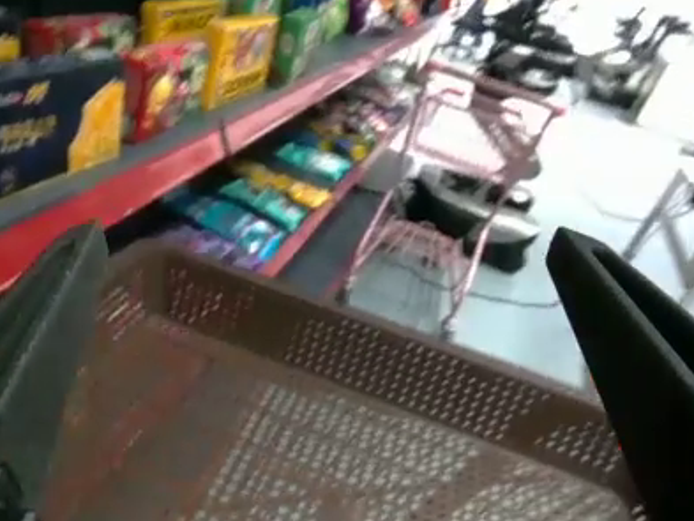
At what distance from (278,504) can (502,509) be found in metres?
0.189

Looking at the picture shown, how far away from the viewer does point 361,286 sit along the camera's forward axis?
2127mm

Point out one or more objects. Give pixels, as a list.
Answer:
- brown mesh cart basket [399, 437]

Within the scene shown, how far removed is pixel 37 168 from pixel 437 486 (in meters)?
0.438

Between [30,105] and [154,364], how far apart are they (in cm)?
25.1

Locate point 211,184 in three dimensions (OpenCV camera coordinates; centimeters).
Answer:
(-32.6, -18.1, 134.4)

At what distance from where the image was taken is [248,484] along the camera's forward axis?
458 mm

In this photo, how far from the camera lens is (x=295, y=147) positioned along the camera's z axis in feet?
5.428

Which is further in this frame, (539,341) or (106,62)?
(539,341)

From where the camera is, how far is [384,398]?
550 mm

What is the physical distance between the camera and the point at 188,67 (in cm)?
64.7

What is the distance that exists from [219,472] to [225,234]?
0.799 meters

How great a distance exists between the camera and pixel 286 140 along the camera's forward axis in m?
1.675

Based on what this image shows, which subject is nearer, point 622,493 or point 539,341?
point 622,493

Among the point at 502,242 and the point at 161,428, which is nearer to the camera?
the point at 161,428

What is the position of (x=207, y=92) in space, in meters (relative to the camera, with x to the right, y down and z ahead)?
(-0.181, -0.216, 0.725)

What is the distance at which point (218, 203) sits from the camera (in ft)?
4.236

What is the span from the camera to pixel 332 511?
17.94 inches
